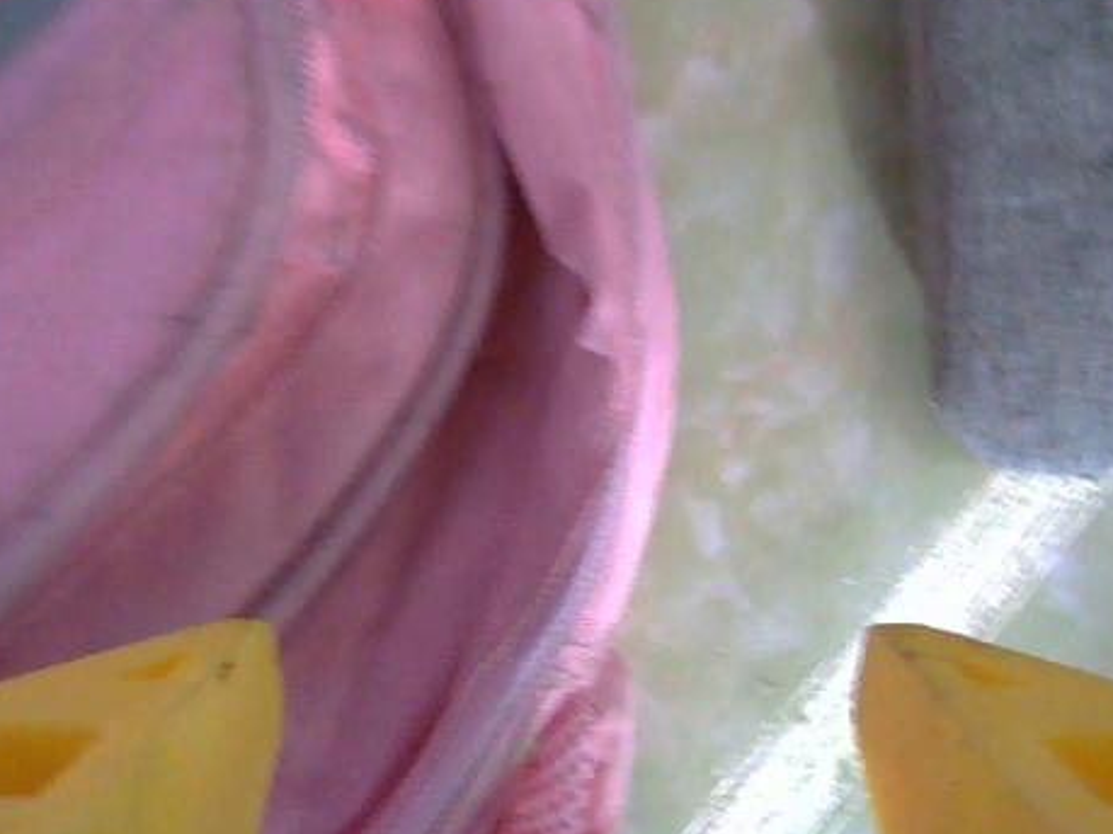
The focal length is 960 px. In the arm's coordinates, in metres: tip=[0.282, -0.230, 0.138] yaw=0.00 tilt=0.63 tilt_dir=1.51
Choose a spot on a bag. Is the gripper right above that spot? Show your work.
Bag: at (224, 277)
Where the gripper would land: (554, 553)
Offset right in the image ~ -0.041 m
Offset up in the image ~ 0.036 m
Image right, in the arm's axes = (cos(yaw), sin(yaw)) = (cos(0.00), sin(0.00)) = (1.000, 0.000)
Image up, in the arm's axes = (-sin(yaw), cos(yaw)) = (0.000, 1.000)
Move = offset right * image right + offset up * image up = -0.041 * (1.000, 0.000) + 0.036 * (0.000, 1.000) = (-0.041, 0.036) m
New position = tip + move = (0.282, -0.230) + (-0.041, 0.036) = (0.241, -0.194) m
Distance to move = sqrt((-0.041)**2 + 0.036**2) = 0.055 m
Lined up (within 0.02 m)? 0.055 >= 0.02, so no
